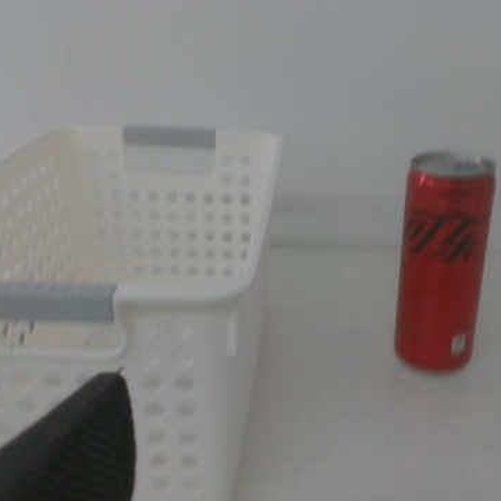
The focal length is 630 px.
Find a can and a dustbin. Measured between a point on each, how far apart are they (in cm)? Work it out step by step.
Can: pixel (444, 262), depth: about 40.1 cm
Dustbin: pixel (181, 265), depth: about 52.2 cm
Difference across the image: about 19.1 cm
Depth difference = 52.2 - 40.1 = 12.1 cm
Distance = sqrt(difference across the image^2 + depth difference^2) = sqrt(19.1^2 + 12.1^2) = 22.6 cm
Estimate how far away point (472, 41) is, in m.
0.553
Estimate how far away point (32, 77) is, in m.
0.569
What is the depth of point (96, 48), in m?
0.557
